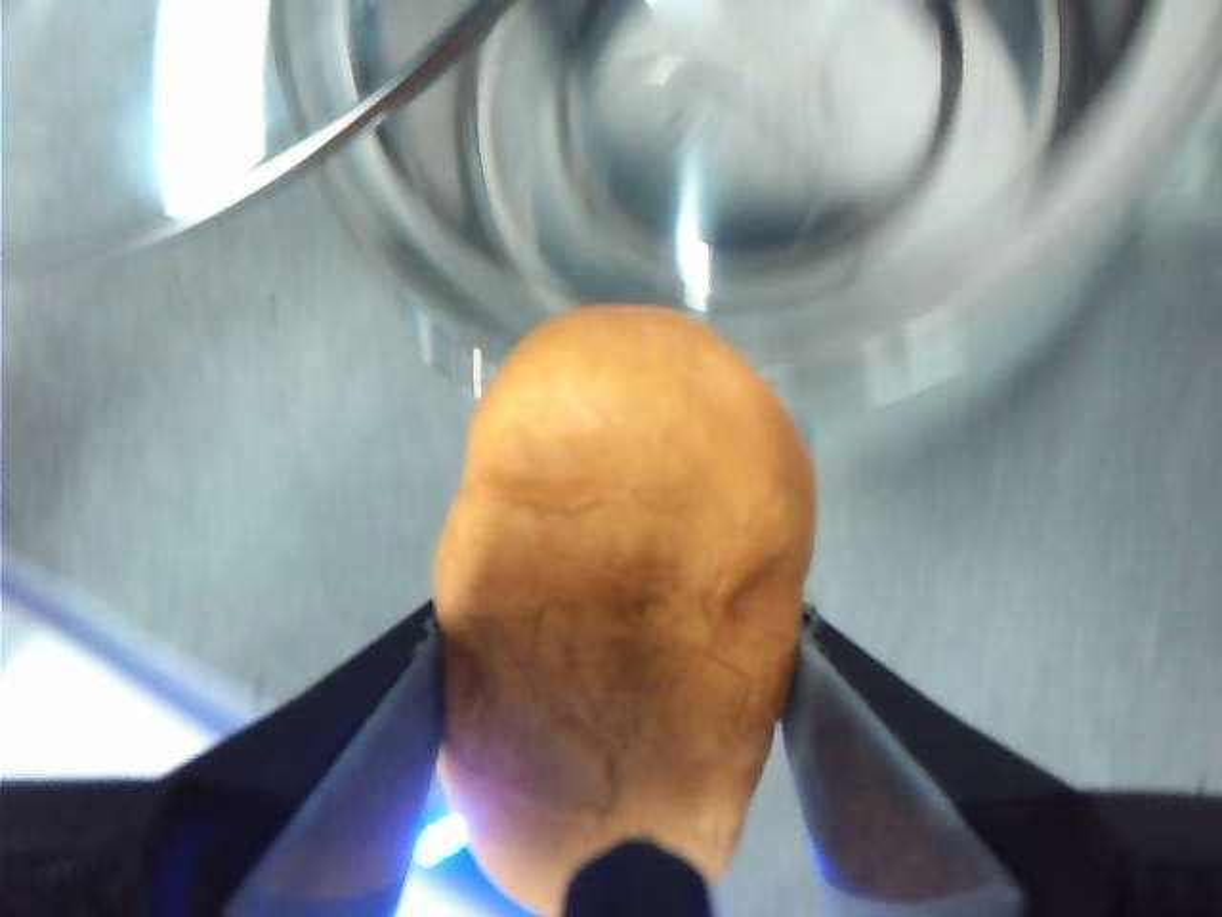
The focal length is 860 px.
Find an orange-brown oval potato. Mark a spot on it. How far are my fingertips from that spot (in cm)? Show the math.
Where the fingertips would meet: at (625, 621), depth ≈ 13.4 cm
Orange-brown oval potato: at (625, 545), depth ≈ 10.3 cm
Forward = object depth - fingertip depth = 10.3 - 13.4 = -3.1 cm
Right of the fingertips ≈ 0.0 cm
Down from the fingertips ≈ -1.5 cm
Straight-line distance = √(forward² + right² + down²) = √((-3.1)² + 0.0² + (-1.5)²) = 3.4 cm
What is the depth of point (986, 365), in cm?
30.9
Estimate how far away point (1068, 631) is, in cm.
29.5
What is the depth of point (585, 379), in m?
0.108
